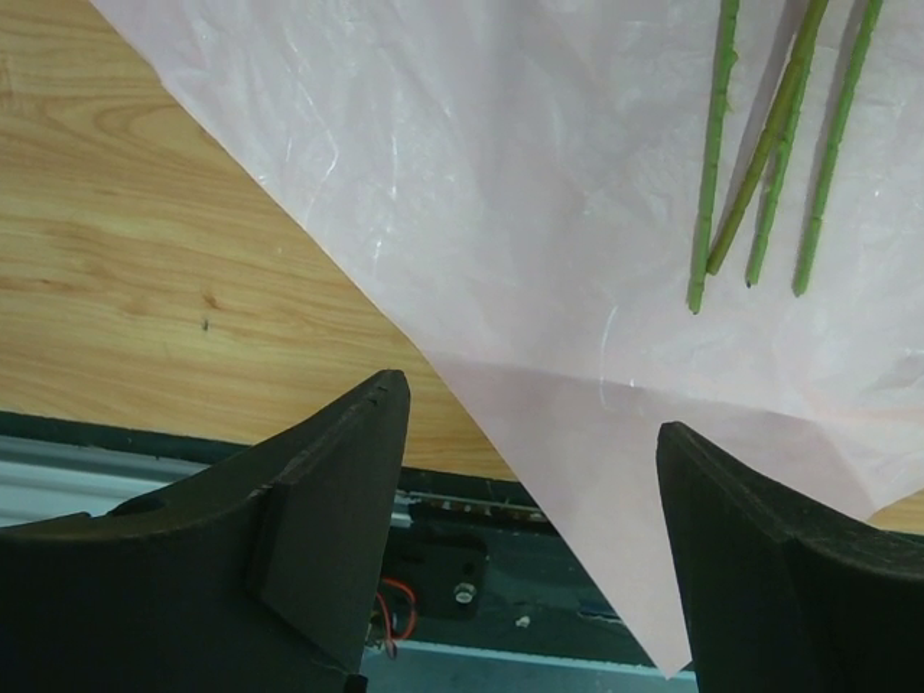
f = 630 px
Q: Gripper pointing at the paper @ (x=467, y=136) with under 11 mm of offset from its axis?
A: no
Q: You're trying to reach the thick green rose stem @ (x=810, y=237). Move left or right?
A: right
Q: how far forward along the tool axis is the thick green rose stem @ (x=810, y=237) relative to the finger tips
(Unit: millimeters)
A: 130
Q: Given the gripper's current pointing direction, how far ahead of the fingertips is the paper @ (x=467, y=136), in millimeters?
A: 144
